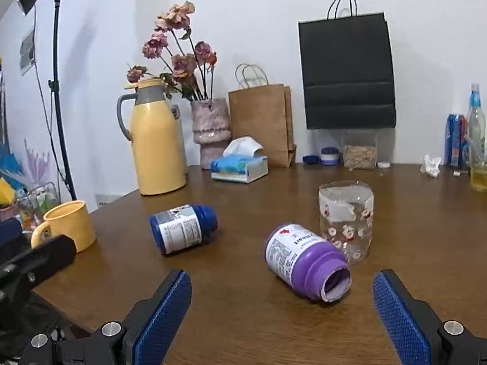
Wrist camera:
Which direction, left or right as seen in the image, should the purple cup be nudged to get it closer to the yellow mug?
left
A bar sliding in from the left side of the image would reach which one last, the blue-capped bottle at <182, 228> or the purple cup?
the purple cup
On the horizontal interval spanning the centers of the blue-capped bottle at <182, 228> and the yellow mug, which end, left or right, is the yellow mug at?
left
